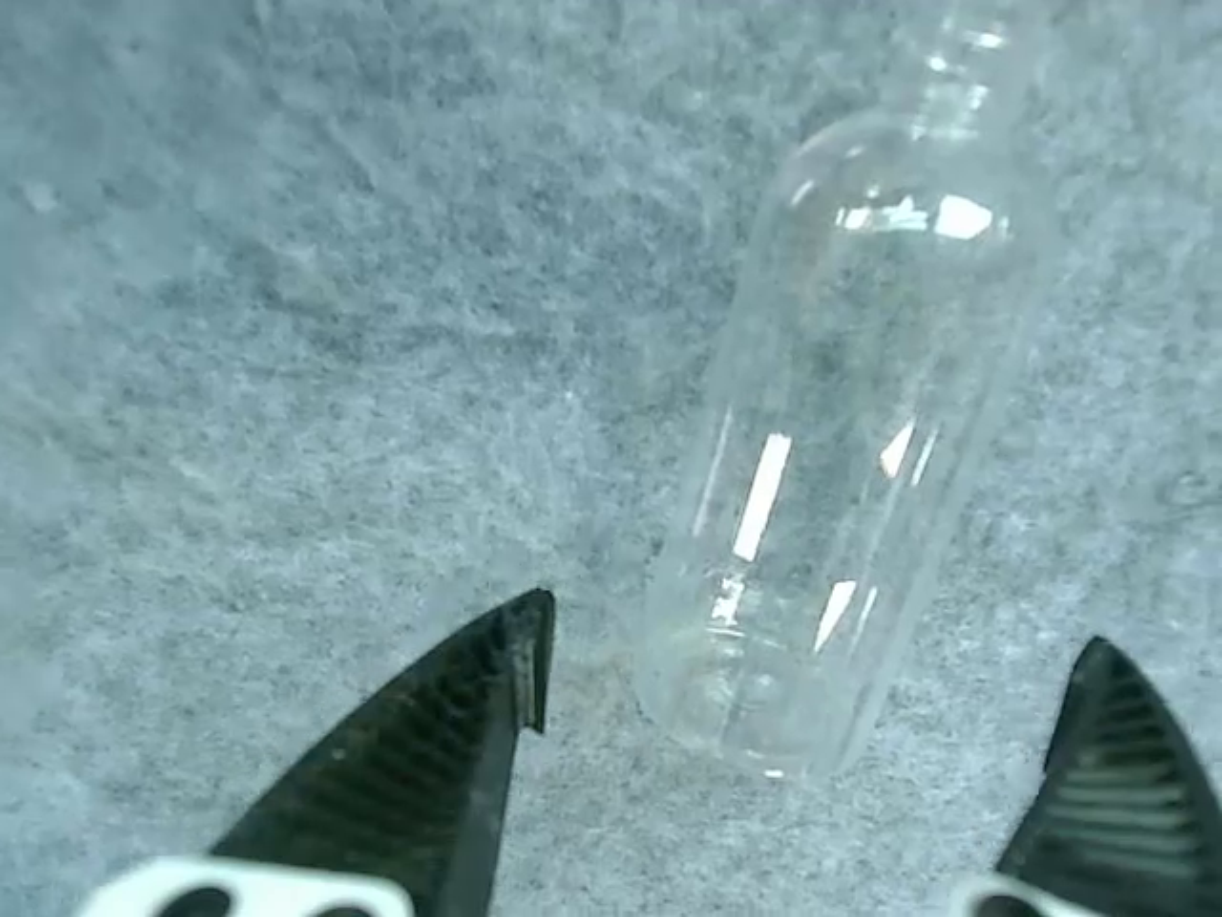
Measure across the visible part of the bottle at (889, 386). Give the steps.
Physical size ~ 5.1 cm
Edges: (724, 331), (996, 422)
Apparent size = sqrt((996 - 724)**2 + (422 - 331)**2) = 287 px
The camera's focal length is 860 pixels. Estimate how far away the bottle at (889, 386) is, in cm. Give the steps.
Distance = focal length * physical size / apparent size = 860 * 5.1 / 287 = 15.3 cm
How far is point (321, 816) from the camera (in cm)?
7.9
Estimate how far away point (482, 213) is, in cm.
13.7
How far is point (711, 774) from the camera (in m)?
0.174
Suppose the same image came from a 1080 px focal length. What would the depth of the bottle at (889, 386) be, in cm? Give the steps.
Distance = focal length * physical size / apparent size = 1080 * 5.1 / 287 = 19.2 cm
